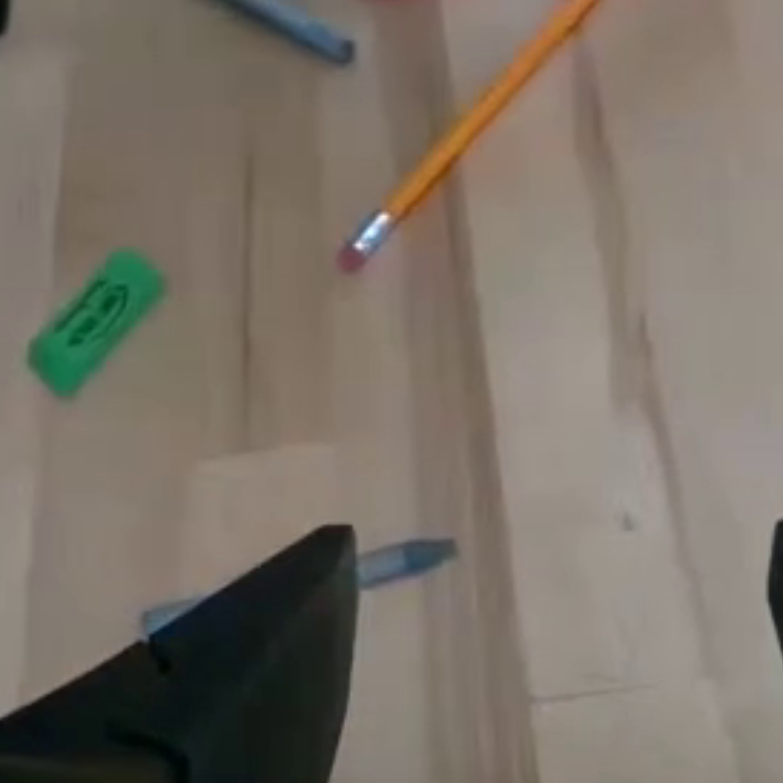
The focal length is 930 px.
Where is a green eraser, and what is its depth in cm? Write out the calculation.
Location: (127, 285)
Edges: (44, 377), (147, 265)
Apparent size = √((147 − 44)² + (377 − 265)²) = 152 px
True size ≈ 4.7 cm
Depth = focal length × true size ÷ apparent size = 930 × 4.7 ÷ 152 = 28.8 cm
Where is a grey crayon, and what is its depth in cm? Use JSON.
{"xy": [253, 4], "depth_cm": 33.0}
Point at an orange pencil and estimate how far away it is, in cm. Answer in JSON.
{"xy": [566, 12], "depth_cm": 30.9}
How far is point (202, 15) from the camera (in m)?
0.339
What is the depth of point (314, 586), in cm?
8.5
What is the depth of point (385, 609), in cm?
24.9
